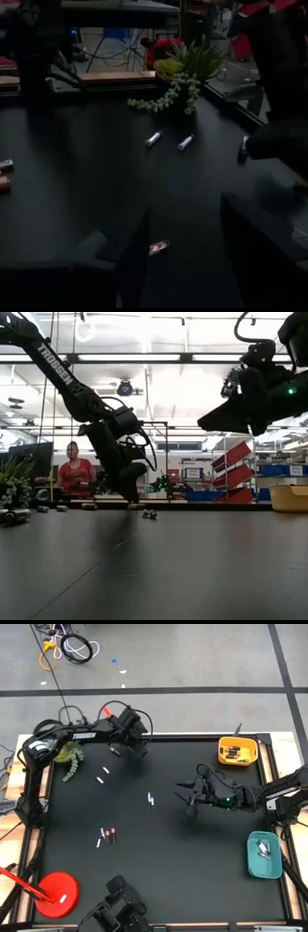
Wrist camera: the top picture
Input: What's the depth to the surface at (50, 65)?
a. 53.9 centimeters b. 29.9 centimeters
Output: a
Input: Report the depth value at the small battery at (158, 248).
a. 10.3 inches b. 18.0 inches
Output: a
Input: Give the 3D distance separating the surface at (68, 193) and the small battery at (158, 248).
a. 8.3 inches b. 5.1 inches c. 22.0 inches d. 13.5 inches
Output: b
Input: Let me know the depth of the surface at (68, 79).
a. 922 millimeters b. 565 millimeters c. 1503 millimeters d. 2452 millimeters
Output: b
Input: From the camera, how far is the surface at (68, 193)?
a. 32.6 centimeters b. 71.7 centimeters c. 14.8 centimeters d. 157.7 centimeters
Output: a
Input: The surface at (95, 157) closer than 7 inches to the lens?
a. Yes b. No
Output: b
